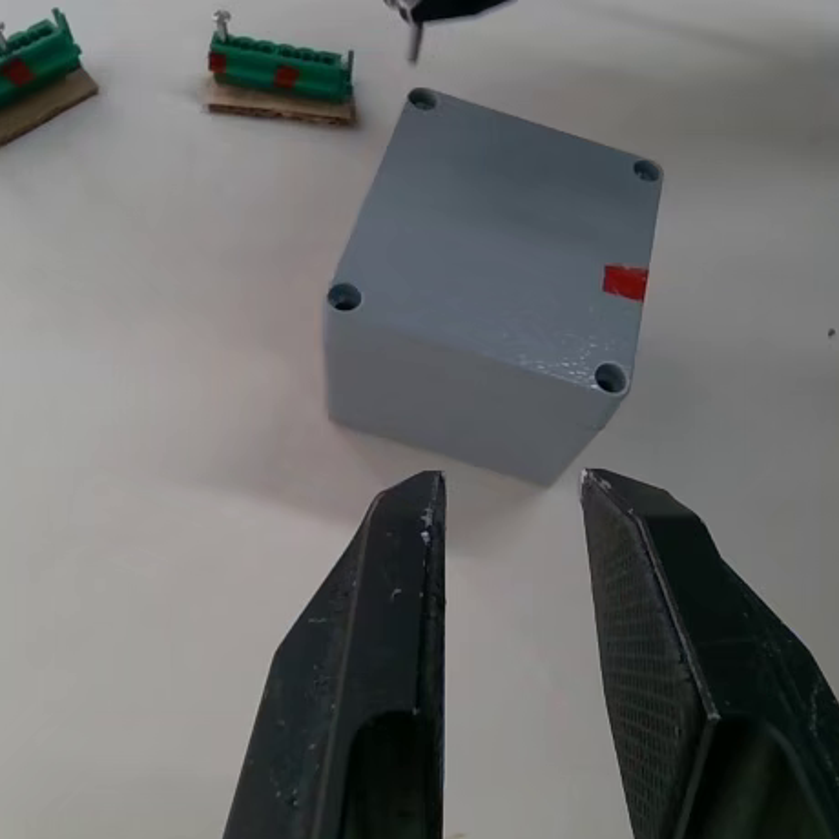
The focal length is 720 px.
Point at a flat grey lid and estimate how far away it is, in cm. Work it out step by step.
Location: (491, 208)
Opposite edges: (368, 196), (635, 282)
Size in the image = √((635 − 368)² + (282 − 196)²) = 281 px
Real size ≈ 6.8 cm
Depth = focal length × real size / size in the image = 720 × 6.8 / 281 = 17.4 cm
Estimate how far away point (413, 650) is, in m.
0.063
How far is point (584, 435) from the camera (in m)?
0.176
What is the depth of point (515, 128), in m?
0.189
